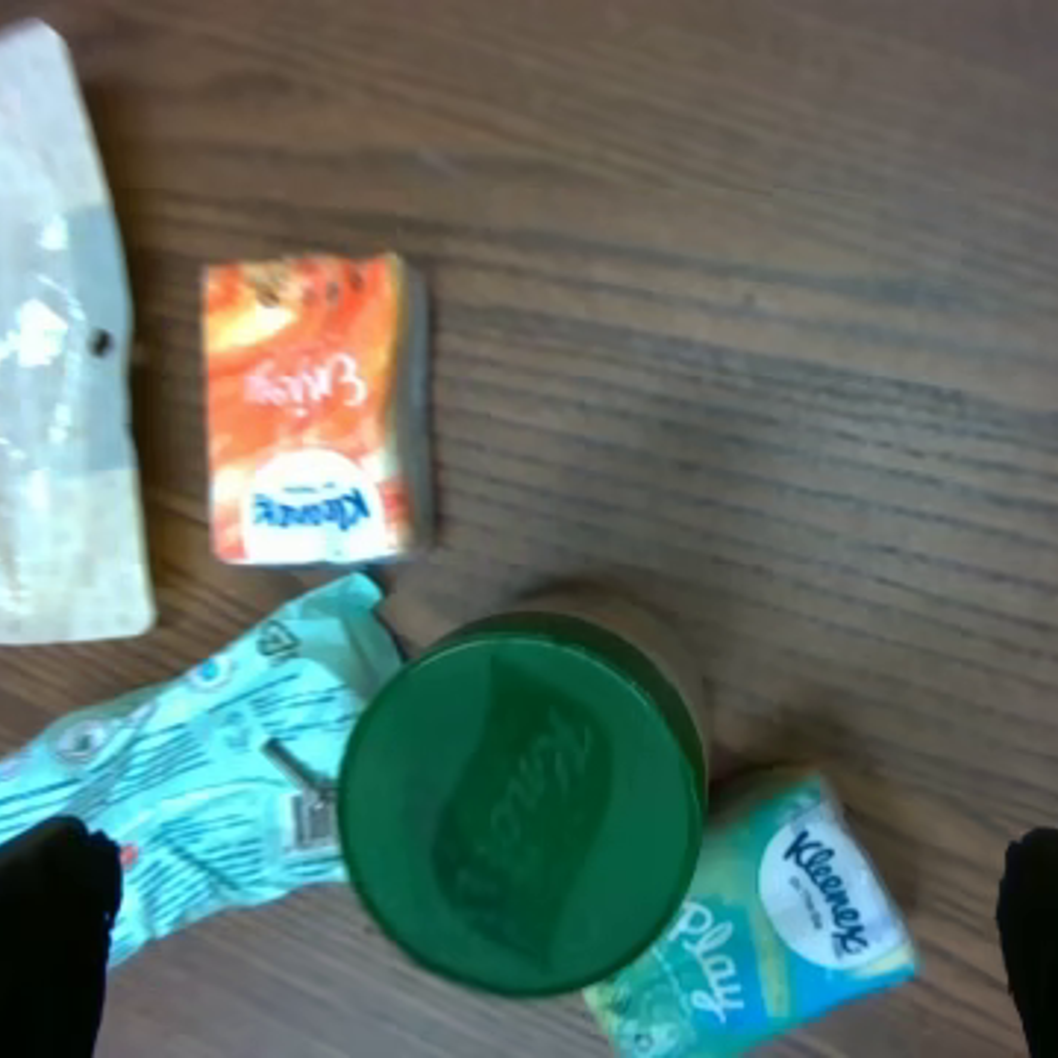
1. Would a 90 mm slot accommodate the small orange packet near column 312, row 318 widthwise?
yes
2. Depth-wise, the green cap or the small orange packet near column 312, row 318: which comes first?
the green cap
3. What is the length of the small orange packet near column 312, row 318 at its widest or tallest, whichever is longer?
around 75 mm
